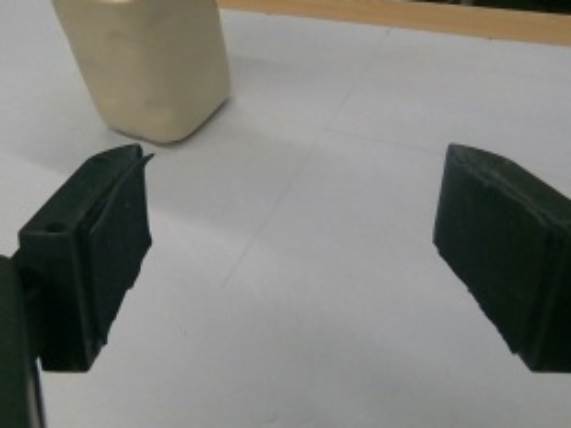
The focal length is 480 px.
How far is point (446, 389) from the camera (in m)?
0.19
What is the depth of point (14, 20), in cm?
54.2
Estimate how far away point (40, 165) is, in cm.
33.3
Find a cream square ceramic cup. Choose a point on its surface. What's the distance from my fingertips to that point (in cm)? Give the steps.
Where the fingertips would meet: pixel (291, 192), depth: about 11.2 cm
Cream square ceramic cup: pixel (146, 42), depth: about 27.2 cm
Forward = object depth - fingertip depth = 27.2 - 11.2 = 16.0 cm
Right of the fingertips: about -7.0 cm
Down from the fingertips: about -7.6 cm
Straight-line distance = sqrt(forward^2 + right^2 + down^2) = sqrt(16.0^2 + (-7.0)^2 + (-7.6)^2) = 19.0 cm
